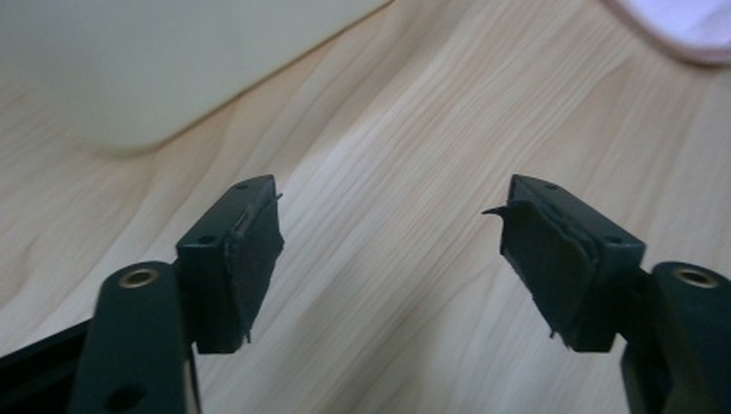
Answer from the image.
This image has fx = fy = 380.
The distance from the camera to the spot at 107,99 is 15.6cm.
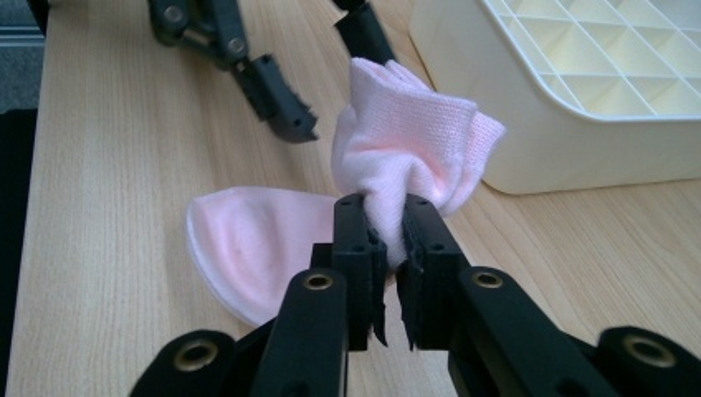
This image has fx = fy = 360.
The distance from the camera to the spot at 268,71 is 14.7cm.
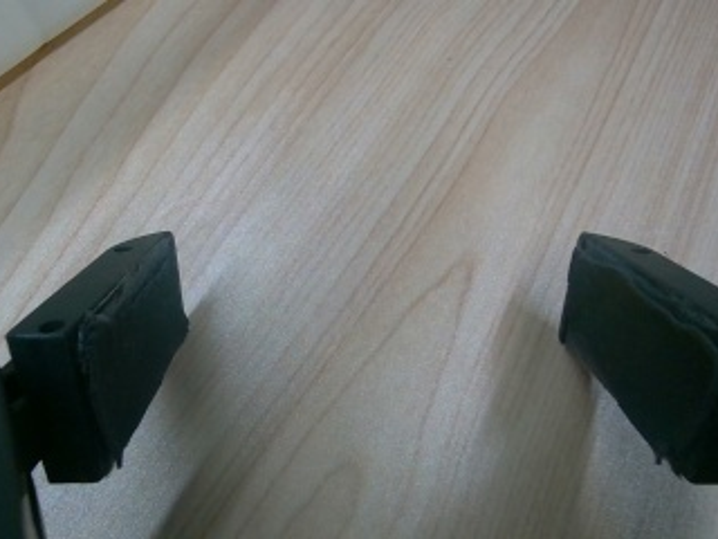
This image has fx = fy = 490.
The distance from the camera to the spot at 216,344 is 9.9cm.
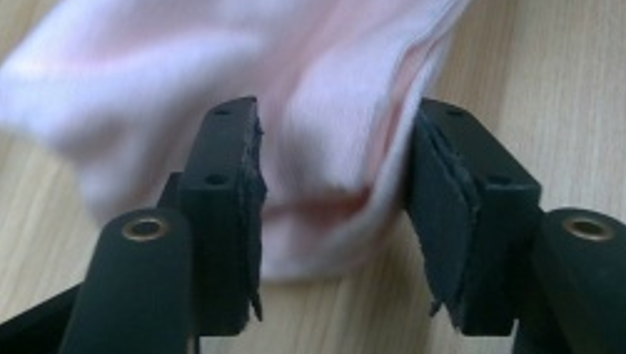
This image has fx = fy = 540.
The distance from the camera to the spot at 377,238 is 10.2cm.
